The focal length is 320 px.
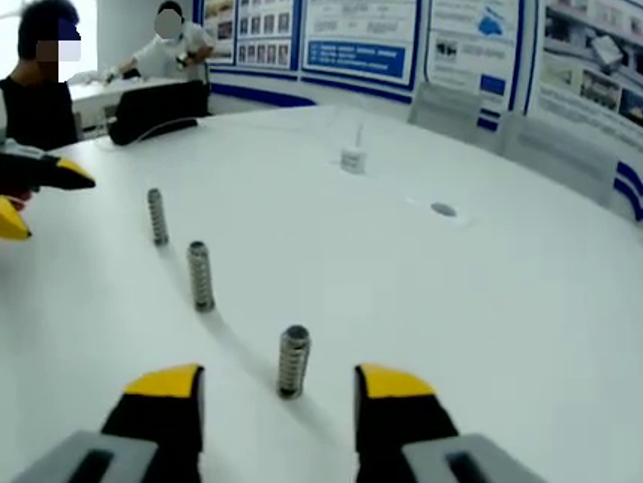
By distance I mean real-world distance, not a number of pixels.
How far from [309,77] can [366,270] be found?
2.83 metres

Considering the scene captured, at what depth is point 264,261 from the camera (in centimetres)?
28.9

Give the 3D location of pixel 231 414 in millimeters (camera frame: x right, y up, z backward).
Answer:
(-49, -103, -160)

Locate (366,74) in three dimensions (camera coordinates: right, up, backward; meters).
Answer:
(0.394, 1.320, -2.256)

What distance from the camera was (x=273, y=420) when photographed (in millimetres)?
162

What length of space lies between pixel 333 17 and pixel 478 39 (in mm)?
1290

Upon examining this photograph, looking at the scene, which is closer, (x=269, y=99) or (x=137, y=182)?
(x=137, y=182)

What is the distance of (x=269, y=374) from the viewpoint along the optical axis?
0.19 meters

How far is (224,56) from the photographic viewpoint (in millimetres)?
3431

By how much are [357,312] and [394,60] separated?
2.32 m

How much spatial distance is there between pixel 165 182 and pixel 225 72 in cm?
388.2

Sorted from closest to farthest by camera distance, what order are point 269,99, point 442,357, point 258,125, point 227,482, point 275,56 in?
point 227,482, point 442,357, point 258,125, point 275,56, point 269,99

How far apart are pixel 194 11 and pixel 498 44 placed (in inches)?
170.80

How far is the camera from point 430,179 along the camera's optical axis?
0.54m

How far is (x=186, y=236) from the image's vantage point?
0.31 metres

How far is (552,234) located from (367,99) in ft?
7.33

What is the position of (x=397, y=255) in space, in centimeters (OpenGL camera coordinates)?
(8.0, -1.5, -32.3)

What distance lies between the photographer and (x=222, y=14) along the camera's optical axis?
3.13m

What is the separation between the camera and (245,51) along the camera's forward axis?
3125mm

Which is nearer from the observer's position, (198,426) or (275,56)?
(198,426)

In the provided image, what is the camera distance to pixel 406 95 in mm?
2098

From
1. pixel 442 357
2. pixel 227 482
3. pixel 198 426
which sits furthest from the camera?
pixel 442 357

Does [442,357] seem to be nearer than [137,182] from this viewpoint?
Yes
